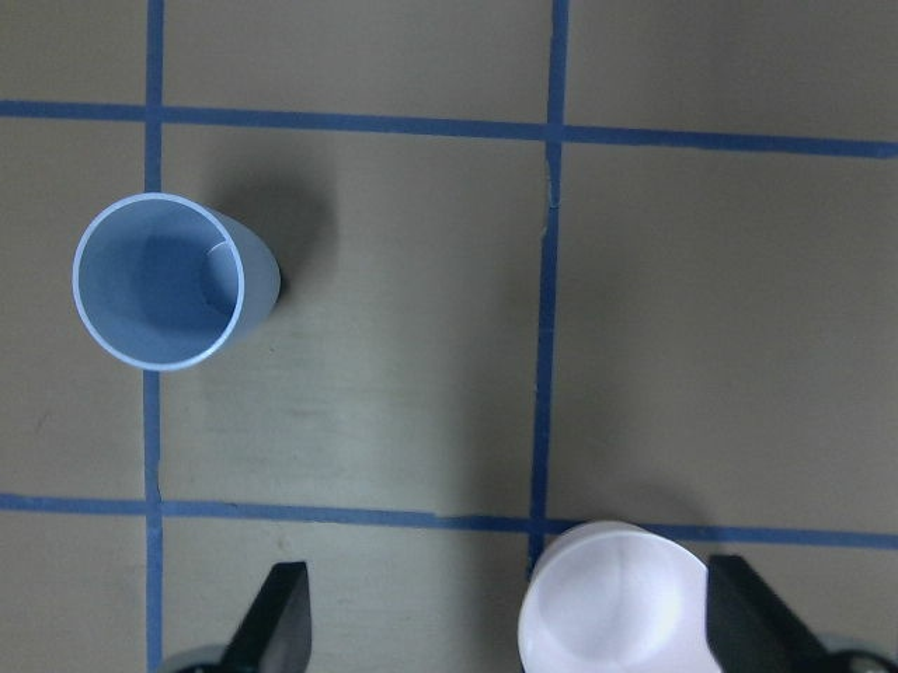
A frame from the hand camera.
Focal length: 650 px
I need to point straight at the cup seen at x=173, y=281. How much left/right, how much up/down, in mm? Positive means right and down.
Answer:
[-175, -66]
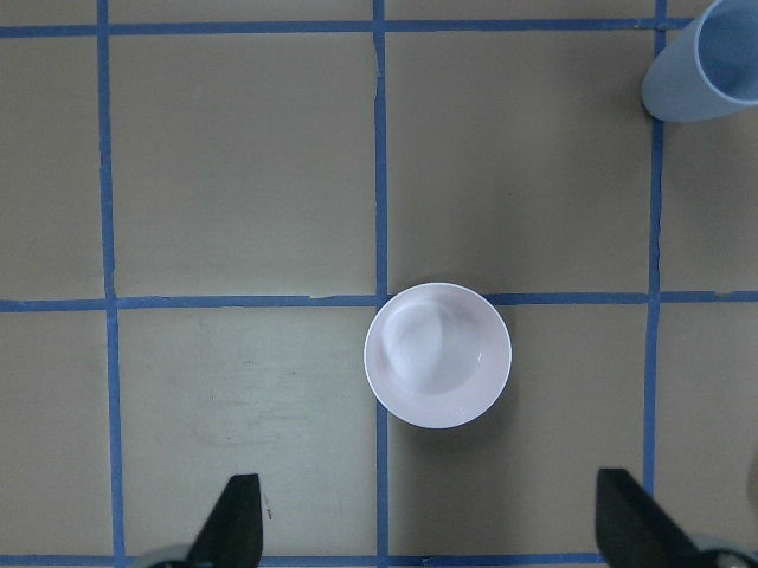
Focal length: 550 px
I need to point straight at the cup seen at x=701, y=77. How much left/right, how much up/down, in mm? Count right and down as positive.
Answer:
[205, -175]
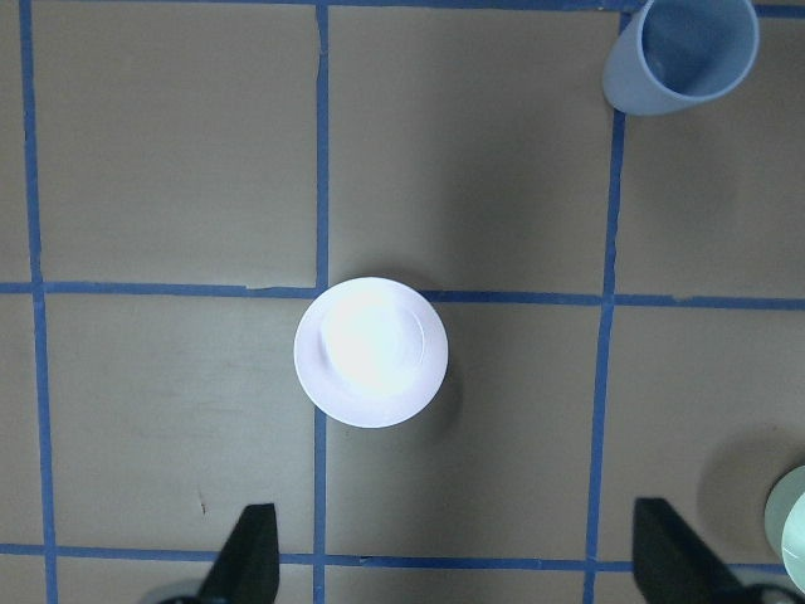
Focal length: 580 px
I need to point straight at the cup seen at x=683, y=53. How much left/right, how much up/down, in mm? Use signs: + is right and down.
Answer:
[195, -214]
